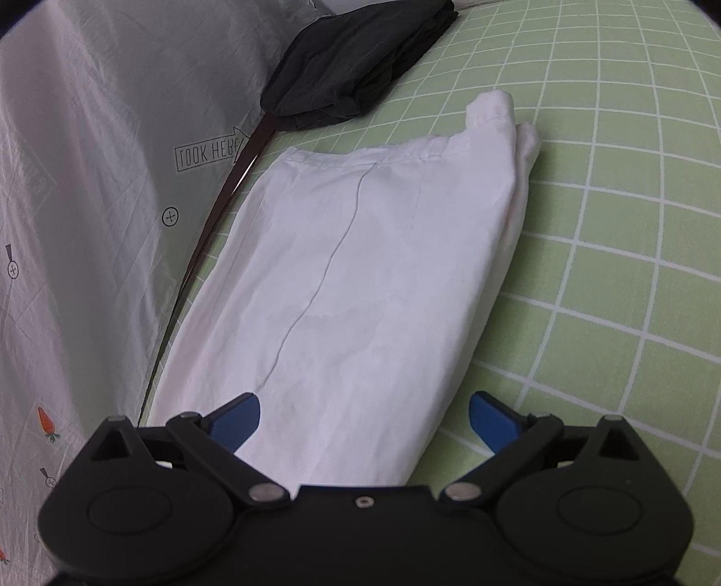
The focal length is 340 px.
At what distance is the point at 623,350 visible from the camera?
117 mm

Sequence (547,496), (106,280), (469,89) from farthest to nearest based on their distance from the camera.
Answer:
1. (106,280)
2. (469,89)
3. (547,496)

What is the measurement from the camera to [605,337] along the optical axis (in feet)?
0.407

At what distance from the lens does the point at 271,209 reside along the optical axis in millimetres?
335

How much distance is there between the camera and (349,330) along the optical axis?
0.697 feet

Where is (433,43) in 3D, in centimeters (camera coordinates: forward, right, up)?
(32.5, 8.6, 34.7)

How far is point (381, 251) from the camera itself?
8.74 inches

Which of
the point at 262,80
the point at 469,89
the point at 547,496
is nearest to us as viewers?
the point at 547,496

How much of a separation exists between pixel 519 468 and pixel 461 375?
0.090 meters

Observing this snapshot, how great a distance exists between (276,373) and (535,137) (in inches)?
9.30

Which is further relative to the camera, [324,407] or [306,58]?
[306,58]

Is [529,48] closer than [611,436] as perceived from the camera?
No

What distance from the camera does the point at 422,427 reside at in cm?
14.1

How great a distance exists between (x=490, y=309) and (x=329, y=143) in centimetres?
31.0

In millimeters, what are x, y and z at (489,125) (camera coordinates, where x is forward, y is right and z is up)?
(170, 73, 112)

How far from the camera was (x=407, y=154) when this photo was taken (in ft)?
0.803

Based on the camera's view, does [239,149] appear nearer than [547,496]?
No

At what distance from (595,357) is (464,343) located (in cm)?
6.3

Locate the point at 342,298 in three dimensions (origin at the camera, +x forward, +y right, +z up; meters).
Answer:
(0.229, -0.017, 0.009)

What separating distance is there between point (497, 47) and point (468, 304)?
0.302m

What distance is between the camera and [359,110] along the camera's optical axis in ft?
1.037

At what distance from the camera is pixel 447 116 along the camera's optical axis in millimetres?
250

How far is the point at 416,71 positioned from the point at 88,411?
705 millimetres
